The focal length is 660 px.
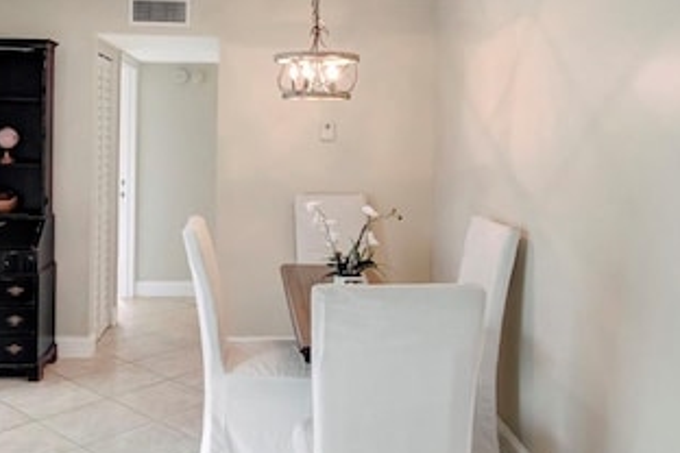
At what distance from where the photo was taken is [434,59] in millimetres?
4491

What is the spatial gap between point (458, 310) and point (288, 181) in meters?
2.74

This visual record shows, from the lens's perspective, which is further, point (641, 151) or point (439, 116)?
point (439, 116)

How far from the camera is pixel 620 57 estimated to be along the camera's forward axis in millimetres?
2276

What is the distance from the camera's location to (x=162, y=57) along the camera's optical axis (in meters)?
5.49

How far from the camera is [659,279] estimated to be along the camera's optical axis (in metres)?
2.13

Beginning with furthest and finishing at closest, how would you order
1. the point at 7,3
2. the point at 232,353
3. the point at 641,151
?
the point at 7,3, the point at 232,353, the point at 641,151

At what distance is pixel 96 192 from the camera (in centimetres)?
450

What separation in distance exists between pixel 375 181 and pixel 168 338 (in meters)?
1.96

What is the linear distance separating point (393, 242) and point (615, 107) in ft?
7.92

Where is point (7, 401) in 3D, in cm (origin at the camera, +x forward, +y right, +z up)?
(374, -188, -97)

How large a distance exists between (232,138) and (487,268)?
203 centimetres

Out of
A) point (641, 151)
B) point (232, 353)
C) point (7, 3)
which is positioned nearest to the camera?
point (641, 151)

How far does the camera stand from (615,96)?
2.32m

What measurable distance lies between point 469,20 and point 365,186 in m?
1.33

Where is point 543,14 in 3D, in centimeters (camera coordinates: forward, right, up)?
(283, 87, 92)

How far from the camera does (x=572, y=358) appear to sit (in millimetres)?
2713

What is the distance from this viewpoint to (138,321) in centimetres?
545

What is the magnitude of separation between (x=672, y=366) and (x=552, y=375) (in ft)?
2.73

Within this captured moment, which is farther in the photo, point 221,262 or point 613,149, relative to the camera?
point 221,262

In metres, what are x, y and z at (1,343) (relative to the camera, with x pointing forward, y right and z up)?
(3.98, -2.06, -0.69)

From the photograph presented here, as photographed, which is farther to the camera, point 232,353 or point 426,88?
point 426,88

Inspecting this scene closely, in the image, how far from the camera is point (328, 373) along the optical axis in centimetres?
192
